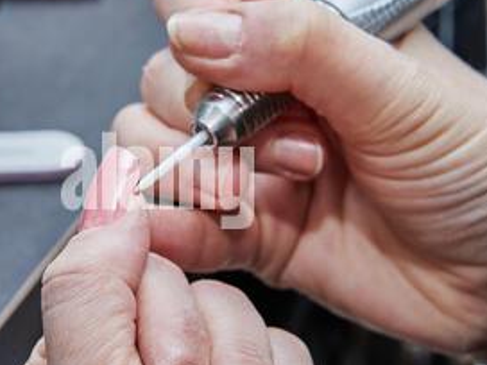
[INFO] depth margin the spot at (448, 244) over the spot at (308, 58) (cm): 5
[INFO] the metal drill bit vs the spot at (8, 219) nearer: metal drill bit
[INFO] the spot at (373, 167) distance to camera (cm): 36
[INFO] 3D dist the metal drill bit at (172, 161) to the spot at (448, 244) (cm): 9
